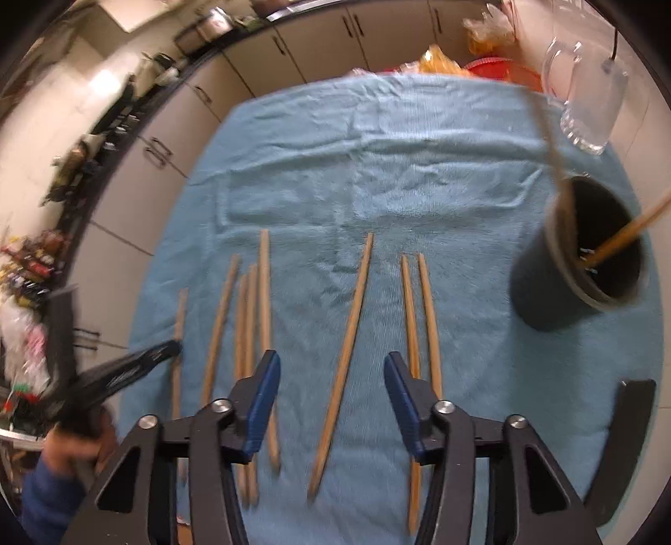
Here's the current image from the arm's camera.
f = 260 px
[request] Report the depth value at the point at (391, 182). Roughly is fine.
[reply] Roughly 9 inches.
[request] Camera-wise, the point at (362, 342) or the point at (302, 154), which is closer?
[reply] The point at (362, 342).
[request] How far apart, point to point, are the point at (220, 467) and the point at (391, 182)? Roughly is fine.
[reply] Roughly 10 inches.
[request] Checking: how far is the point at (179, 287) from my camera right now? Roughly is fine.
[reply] Roughly 11 inches.
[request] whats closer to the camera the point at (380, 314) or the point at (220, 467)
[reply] The point at (220, 467).
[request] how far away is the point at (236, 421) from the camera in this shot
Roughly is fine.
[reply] Roughly 3 inches.
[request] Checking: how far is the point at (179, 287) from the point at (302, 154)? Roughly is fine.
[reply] Roughly 9 inches.
